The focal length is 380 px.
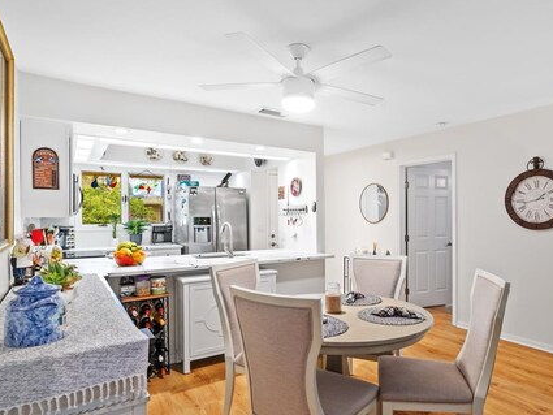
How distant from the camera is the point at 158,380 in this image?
310cm

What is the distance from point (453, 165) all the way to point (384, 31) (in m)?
2.64

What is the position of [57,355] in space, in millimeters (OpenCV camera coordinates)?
(-564, 389, 1055)

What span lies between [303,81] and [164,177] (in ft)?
15.6

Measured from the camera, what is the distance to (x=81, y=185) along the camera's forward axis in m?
6.07

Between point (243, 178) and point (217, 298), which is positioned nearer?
point (217, 298)

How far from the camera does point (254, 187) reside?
6.04 meters

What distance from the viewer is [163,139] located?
3868 mm

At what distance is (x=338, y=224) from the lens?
6260mm

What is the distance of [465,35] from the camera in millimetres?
2117

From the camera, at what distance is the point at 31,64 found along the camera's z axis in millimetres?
2874

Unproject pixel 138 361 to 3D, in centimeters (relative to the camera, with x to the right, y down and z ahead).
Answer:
(-39, 45, 114)

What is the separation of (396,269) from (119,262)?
235cm

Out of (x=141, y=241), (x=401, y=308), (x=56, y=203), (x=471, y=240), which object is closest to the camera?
(x=401, y=308)

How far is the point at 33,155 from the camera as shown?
9.74ft

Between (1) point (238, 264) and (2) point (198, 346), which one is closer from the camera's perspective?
(1) point (238, 264)

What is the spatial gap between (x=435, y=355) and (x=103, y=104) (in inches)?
143

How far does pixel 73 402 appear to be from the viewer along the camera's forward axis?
3.51 ft

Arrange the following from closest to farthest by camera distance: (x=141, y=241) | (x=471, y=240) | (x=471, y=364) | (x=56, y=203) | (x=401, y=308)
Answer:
1. (x=471, y=364)
2. (x=401, y=308)
3. (x=56, y=203)
4. (x=471, y=240)
5. (x=141, y=241)

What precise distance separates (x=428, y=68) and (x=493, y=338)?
1884 millimetres

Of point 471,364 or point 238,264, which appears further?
point 238,264

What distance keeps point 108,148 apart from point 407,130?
4.21m

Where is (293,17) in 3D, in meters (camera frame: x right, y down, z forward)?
(0.10, -1.04, 2.08)
